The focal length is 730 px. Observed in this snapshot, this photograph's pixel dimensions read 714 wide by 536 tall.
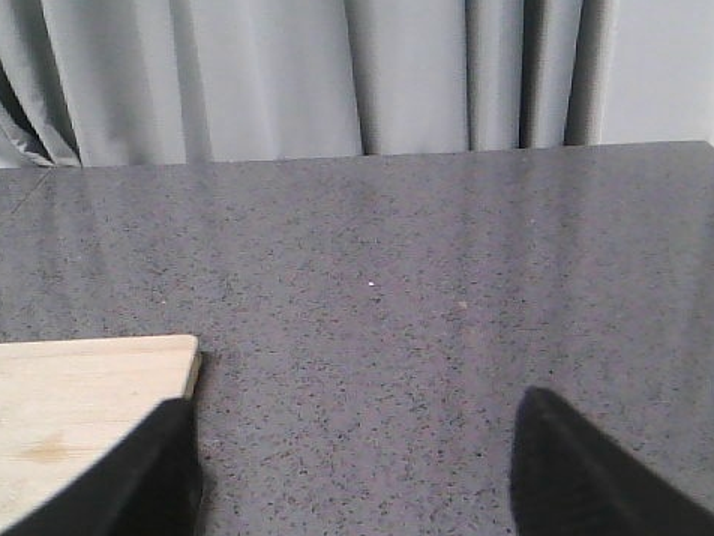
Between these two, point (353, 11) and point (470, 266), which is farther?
point (353, 11)

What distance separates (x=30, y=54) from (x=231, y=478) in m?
0.499

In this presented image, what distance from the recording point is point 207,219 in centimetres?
65.4

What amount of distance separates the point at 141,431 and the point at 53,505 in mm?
18

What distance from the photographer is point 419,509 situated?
14.72 inches

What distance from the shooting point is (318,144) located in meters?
0.758

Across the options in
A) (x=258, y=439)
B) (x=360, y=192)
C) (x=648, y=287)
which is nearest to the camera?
(x=258, y=439)

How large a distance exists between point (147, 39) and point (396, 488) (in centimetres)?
53.0

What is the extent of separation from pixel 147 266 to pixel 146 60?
25.7 cm

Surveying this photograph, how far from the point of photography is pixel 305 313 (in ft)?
1.721

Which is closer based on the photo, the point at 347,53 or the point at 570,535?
the point at 570,535

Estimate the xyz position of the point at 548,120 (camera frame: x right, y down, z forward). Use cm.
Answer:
(19.6, -15.0, 74.7)

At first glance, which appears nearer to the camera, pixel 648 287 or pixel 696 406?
pixel 696 406

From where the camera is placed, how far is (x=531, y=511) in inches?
4.04

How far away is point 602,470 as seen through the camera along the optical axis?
88mm

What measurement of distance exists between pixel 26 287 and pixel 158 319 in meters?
0.123

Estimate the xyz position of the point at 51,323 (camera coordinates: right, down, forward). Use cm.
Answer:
(-21.7, 3.9, 52.9)

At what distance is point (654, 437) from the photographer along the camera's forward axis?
1.340ft

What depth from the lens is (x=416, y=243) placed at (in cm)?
59.9

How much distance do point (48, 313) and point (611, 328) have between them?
0.397 m

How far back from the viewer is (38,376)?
0.451 meters

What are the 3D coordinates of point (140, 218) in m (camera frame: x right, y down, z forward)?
(-0.195, -0.045, 0.663)

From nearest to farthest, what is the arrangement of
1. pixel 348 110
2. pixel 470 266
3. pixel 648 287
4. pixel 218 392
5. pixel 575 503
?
pixel 575 503
pixel 218 392
pixel 648 287
pixel 470 266
pixel 348 110
